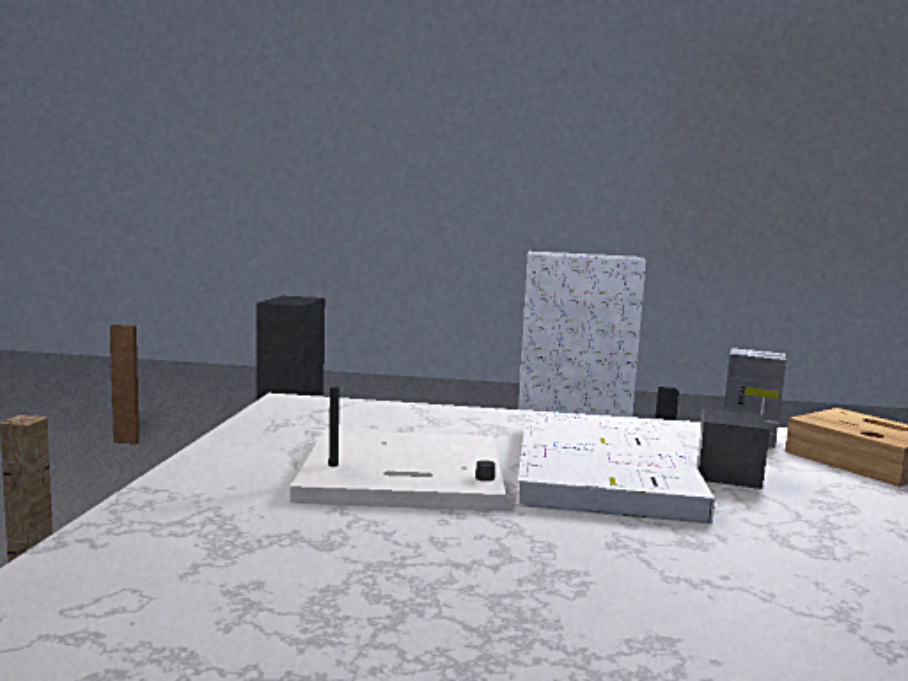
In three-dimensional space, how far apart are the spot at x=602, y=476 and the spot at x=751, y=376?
about 10.0 in
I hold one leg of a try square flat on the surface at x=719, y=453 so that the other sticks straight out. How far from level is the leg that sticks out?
about 0 deg
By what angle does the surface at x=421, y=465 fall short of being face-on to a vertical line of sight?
about 2 deg
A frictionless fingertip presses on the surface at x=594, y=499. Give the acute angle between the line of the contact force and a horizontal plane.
about 1 deg
